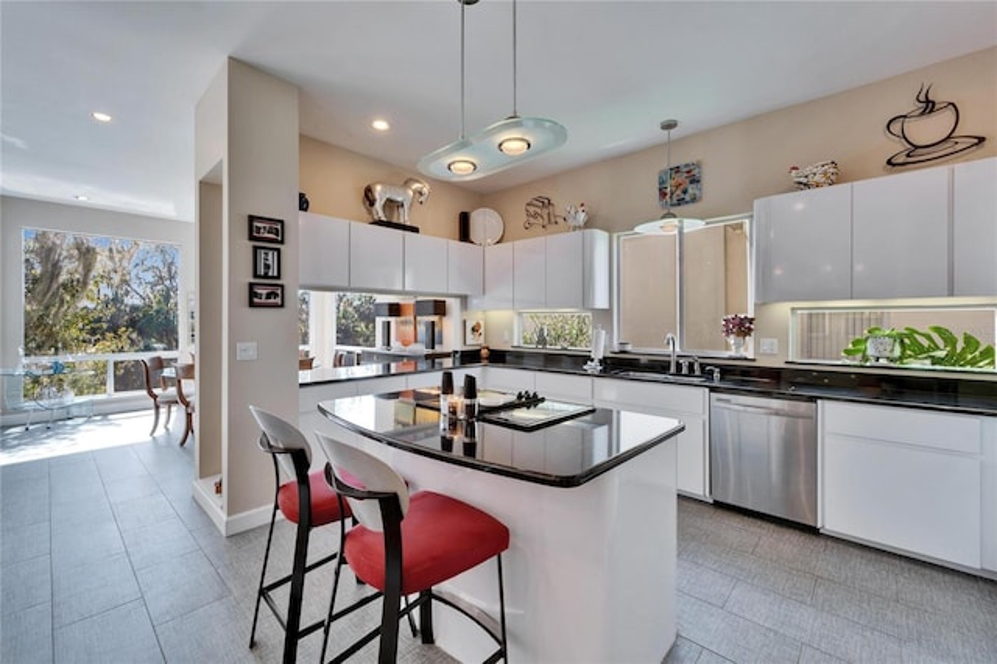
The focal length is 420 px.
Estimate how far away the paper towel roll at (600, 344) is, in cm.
411.7
